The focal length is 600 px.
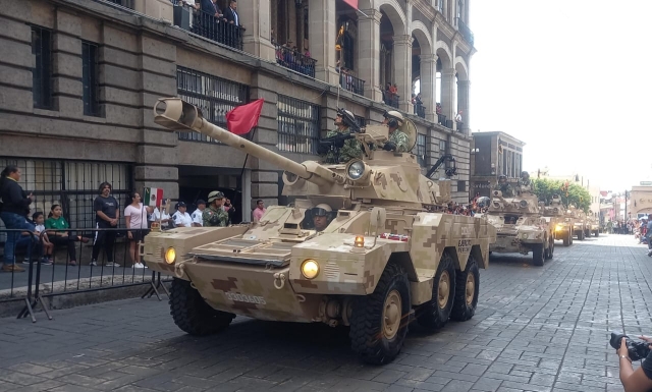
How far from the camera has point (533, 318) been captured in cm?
884

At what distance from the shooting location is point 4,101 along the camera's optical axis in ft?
34.7

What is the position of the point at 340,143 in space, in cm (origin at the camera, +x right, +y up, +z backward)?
(23, 81, -920)

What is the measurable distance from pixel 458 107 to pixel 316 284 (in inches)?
1422

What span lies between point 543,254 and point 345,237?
13058 mm

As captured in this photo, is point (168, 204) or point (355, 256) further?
point (168, 204)

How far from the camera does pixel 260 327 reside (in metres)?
7.68

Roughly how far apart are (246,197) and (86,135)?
6065mm

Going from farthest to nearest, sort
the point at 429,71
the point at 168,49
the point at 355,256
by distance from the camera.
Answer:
the point at 429,71 → the point at 168,49 → the point at 355,256

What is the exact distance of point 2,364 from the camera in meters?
5.77

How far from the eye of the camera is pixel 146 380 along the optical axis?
17.7 ft

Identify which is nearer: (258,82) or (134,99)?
(134,99)

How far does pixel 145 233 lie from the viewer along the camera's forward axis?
10.1 meters

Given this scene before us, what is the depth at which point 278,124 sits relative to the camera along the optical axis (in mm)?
18766

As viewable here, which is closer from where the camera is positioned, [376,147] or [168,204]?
[376,147]

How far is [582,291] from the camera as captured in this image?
11859mm

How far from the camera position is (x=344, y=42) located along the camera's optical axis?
28203mm

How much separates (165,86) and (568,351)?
10.6 metres

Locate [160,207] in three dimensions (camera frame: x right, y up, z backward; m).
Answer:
(-3.14, -0.21, -11.42)

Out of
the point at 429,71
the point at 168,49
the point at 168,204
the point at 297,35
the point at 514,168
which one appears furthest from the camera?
the point at 514,168

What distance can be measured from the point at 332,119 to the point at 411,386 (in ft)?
54.5

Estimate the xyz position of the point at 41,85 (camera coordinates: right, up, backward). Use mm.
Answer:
(-5515, 2151, -11656)

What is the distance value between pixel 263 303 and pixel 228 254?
0.62 m
